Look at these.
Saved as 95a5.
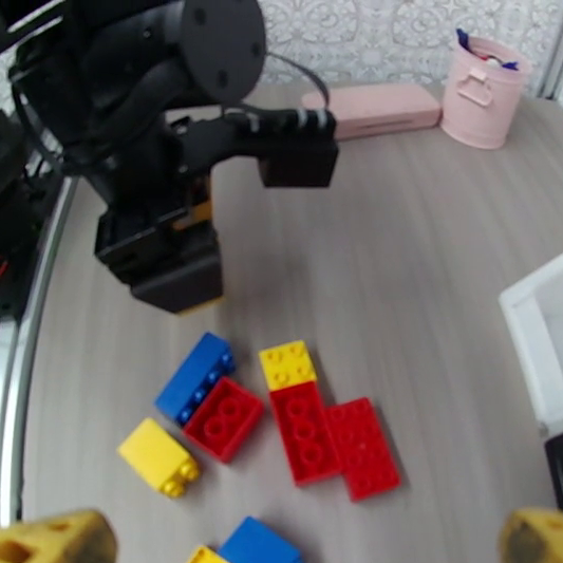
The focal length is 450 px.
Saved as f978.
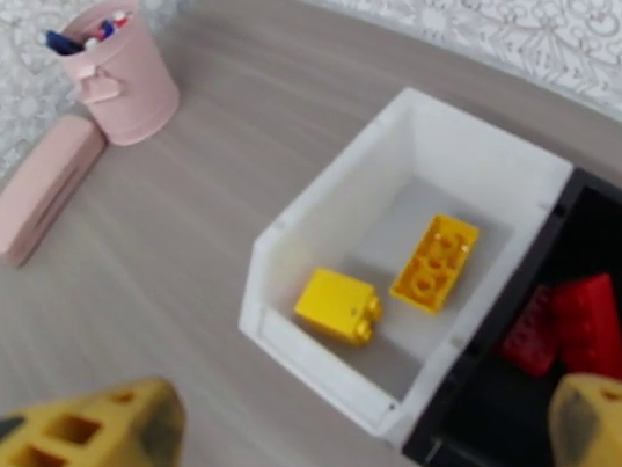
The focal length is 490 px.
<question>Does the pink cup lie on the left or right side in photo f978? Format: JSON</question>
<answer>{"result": "left"}</answer>
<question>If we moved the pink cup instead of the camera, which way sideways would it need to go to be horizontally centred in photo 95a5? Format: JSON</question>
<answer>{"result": "left"}</answer>
